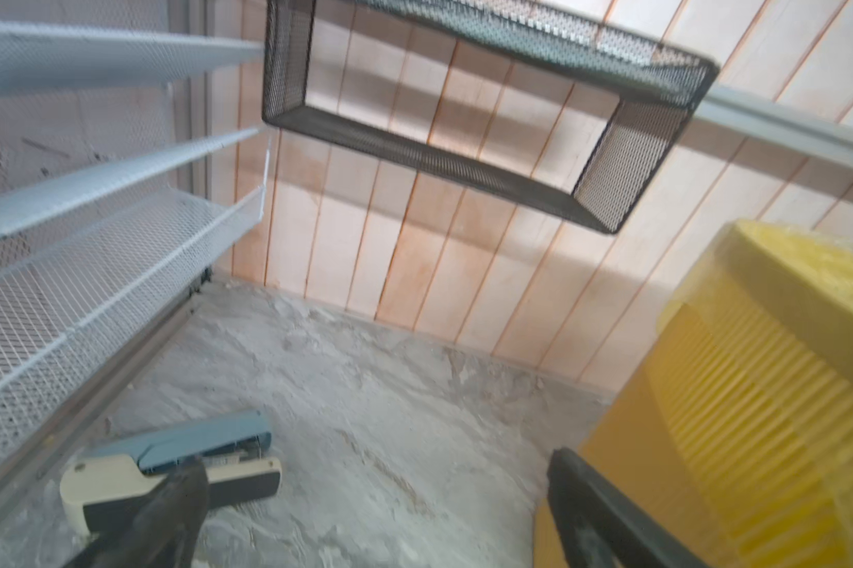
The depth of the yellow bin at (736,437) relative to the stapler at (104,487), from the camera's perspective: closer.
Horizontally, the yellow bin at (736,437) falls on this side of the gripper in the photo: right
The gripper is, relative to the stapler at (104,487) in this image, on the right.
